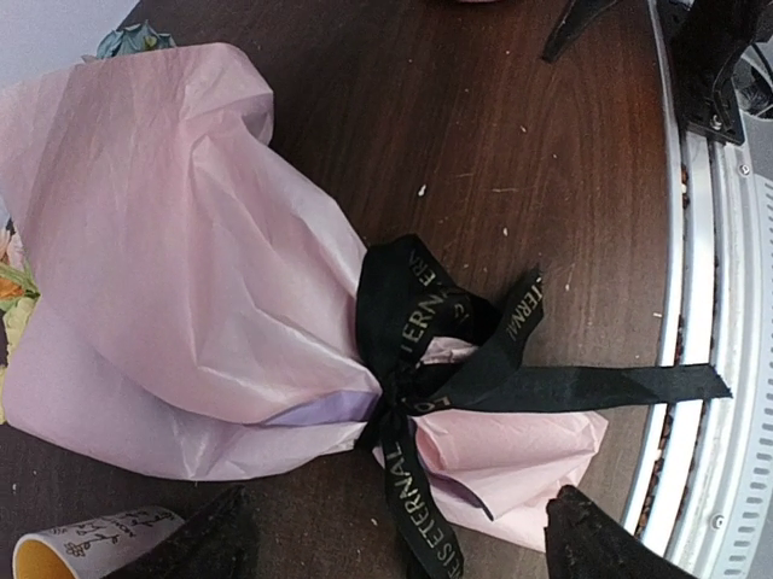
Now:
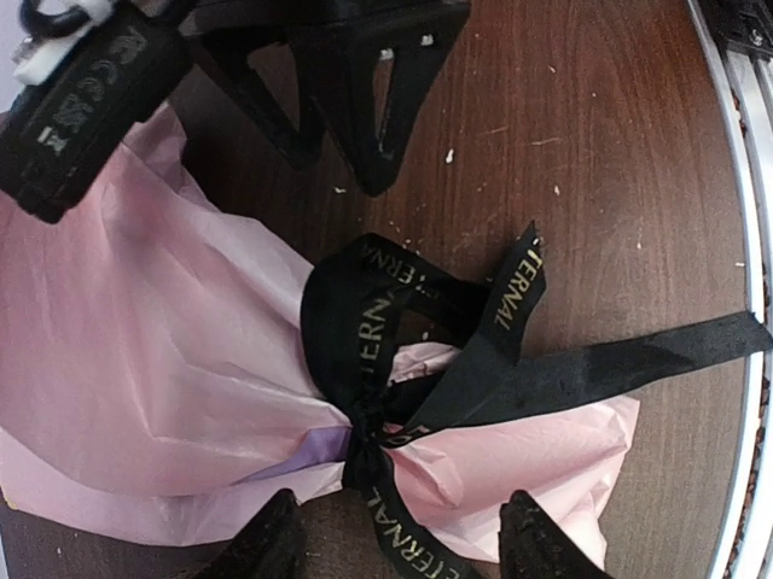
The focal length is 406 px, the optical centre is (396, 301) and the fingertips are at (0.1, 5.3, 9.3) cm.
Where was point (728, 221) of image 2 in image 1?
[653, 277]
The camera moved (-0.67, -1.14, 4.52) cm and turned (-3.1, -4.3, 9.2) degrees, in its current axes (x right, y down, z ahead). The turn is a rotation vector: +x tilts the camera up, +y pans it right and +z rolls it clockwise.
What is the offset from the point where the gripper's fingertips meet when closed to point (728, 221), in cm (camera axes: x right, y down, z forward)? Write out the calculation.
In image 1: (653, 277)
Lens distortion: too large to triangulate
Depth by eye ≈ 18.0 cm
Right of the camera ≈ 19.4 cm
Down from the camera ≈ -4.7 cm
From the fingertips = (right, down, depth) − fingertips = (19.4, -4.7, 18.0) − (0.1, 5.3, 9.3) = (19.3, -10.0, 8.7) cm
Would closing now pinch that exact spot? no
